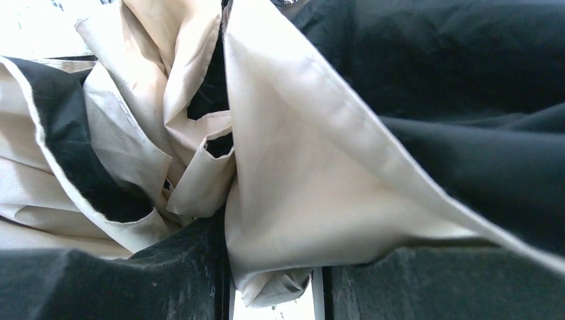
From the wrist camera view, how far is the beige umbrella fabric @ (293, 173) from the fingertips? Around 7.1 cm to the beige umbrella fabric @ (293, 173).
